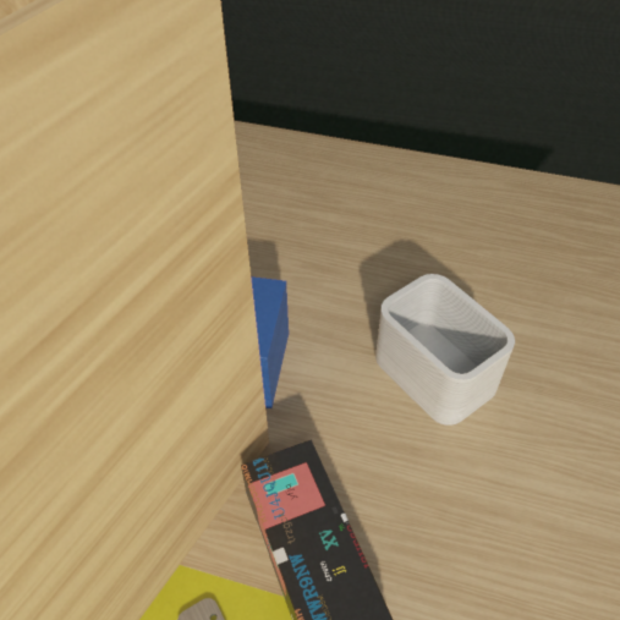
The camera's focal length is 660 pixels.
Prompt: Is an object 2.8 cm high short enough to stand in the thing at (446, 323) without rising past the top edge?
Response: yes

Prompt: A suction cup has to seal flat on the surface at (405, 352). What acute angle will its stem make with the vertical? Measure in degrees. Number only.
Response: 90

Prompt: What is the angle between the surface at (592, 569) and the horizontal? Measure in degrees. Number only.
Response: 0

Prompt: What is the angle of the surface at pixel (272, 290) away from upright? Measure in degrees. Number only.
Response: 90

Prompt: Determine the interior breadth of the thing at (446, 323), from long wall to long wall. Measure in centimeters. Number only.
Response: 4.6

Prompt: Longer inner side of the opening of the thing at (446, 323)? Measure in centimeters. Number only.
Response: 6.8

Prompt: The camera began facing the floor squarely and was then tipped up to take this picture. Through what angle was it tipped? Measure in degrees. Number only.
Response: 40

